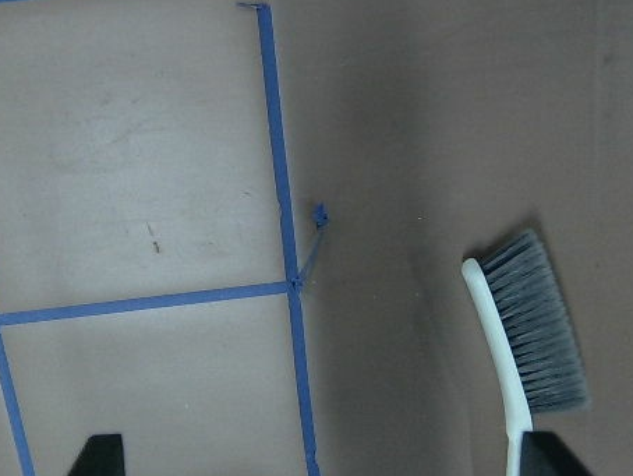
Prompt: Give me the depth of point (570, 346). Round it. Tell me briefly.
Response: 54 centimeters, roughly.

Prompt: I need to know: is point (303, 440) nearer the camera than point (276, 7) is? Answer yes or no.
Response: no

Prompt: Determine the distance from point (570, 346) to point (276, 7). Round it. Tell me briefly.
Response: Looks like 36 centimeters.

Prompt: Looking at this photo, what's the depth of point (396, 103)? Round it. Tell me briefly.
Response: 48 centimeters, roughly.

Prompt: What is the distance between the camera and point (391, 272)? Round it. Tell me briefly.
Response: Around 52 centimeters.

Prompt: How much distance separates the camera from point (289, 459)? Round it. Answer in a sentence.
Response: Point (289, 459) sits about 56 centimeters away.

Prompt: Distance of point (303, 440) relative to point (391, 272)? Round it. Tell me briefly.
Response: 16 centimeters or so.

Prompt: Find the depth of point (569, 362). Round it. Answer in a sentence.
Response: That's 55 centimeters.

